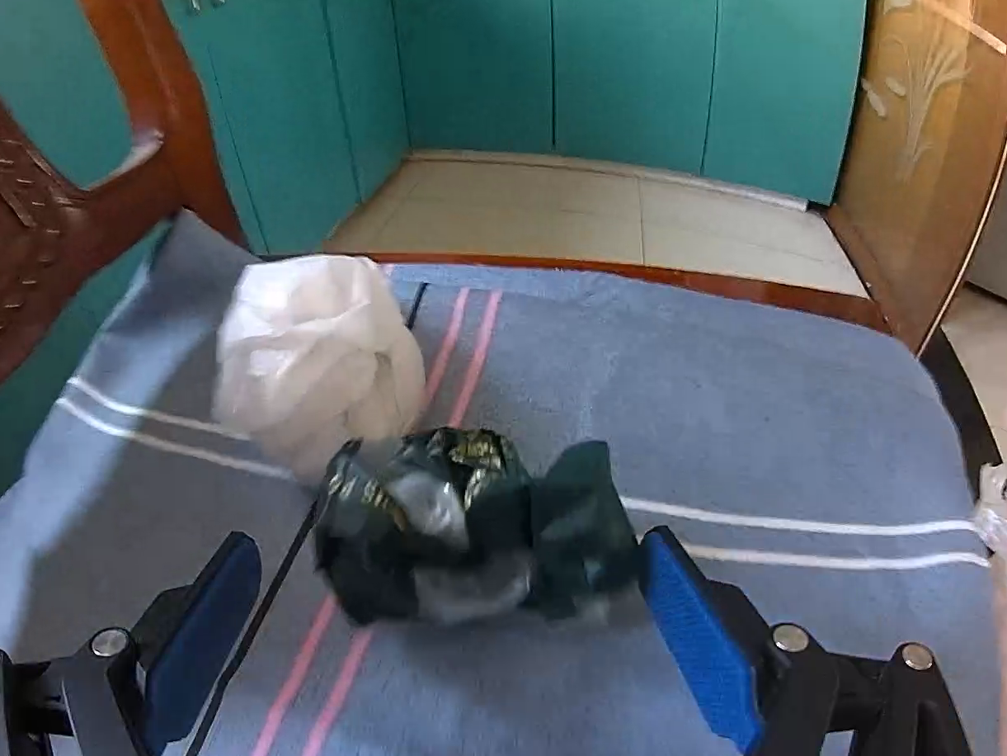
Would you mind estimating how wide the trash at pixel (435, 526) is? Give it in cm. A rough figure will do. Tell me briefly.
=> 5 cm or so.
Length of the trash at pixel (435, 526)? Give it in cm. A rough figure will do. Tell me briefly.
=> 7 cm.
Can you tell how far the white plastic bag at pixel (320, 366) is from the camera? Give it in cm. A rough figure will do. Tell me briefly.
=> Close to 14 cm.
